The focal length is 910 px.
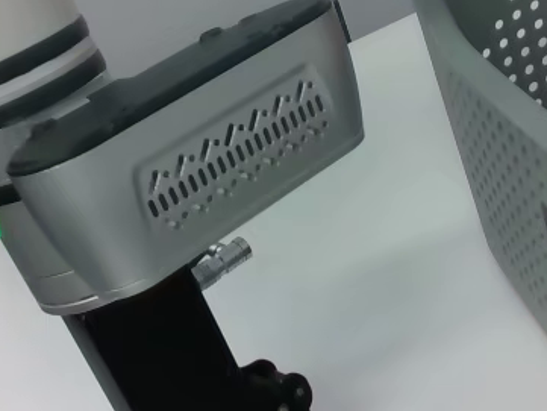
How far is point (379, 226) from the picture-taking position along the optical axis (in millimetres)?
537

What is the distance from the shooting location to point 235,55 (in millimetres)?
260

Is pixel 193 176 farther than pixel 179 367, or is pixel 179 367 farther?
pixel 179 367

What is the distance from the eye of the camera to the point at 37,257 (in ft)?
0.904

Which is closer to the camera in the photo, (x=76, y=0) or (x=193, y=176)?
(x=193, y=176)

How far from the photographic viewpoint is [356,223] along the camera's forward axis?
0.548 m

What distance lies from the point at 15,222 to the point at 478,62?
0.172 metres

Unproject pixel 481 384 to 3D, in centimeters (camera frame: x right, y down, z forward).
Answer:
(9.4, 8.1, 42.2)

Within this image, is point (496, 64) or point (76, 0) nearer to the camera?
point (496, 64)

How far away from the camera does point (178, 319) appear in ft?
0.991

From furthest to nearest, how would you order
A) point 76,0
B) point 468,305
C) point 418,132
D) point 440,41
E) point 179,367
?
point 76,0 → point 418,132 → point 468,305 → point 440,41 → point 179,367

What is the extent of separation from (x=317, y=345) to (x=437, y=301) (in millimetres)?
66

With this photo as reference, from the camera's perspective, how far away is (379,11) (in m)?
0.781

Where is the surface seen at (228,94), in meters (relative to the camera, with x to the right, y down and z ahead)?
(-0.013, -0.032, 0.260)

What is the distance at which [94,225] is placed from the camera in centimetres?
25.0

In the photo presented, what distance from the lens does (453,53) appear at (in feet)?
1.128

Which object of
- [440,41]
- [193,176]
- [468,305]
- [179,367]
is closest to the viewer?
[193,176]

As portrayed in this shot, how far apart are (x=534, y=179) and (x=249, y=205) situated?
4.57 inches

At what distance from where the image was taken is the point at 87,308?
0.908 ft

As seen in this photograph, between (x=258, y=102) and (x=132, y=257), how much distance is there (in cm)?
5.8

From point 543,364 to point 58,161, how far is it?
0.871 ft

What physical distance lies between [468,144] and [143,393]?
18.8 cm

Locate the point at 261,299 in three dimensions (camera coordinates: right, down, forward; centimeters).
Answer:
(-0.7, 5.4, 52.3)
